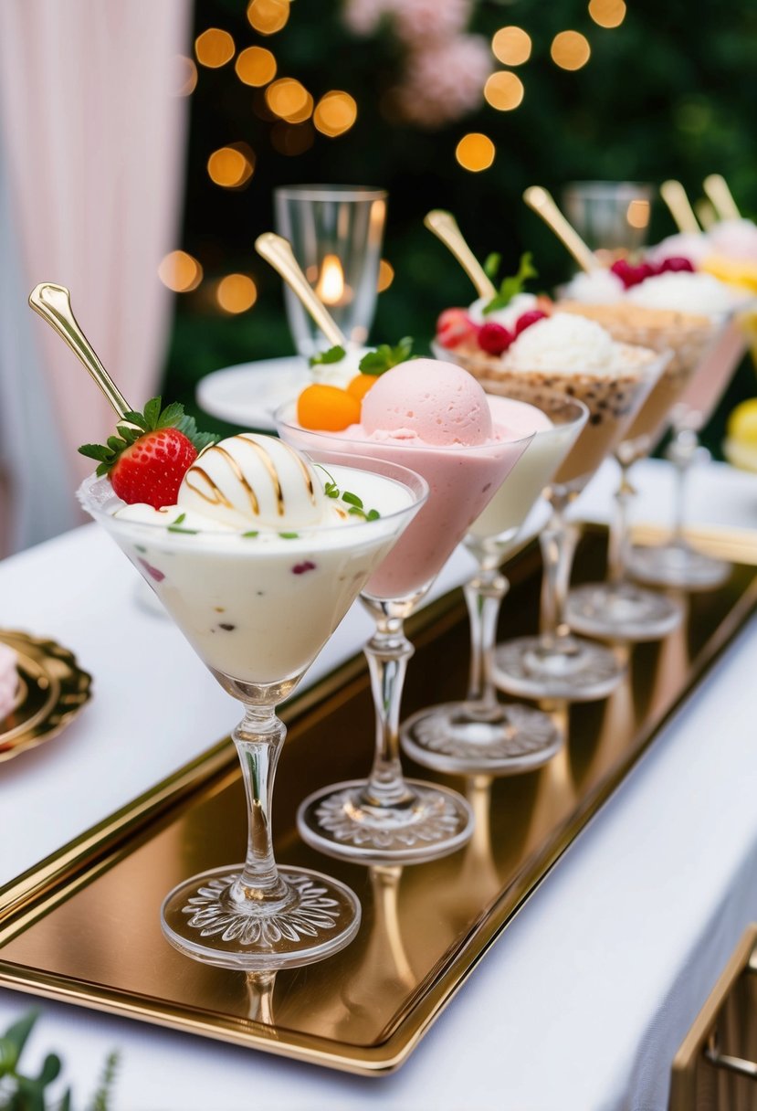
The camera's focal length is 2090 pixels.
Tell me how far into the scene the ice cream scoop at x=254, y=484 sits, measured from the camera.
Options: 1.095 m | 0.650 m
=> 0.650 m
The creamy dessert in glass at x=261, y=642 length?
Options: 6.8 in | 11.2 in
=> 6.8 in
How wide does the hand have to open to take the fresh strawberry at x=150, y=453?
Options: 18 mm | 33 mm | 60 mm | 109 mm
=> 33 mm
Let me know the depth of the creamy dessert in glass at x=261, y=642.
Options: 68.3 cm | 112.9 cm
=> 68.3 cm
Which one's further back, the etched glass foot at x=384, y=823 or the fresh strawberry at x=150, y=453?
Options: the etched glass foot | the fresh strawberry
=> the etched glass foot
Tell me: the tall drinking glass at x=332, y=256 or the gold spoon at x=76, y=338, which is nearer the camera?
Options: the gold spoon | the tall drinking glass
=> the gold spoon
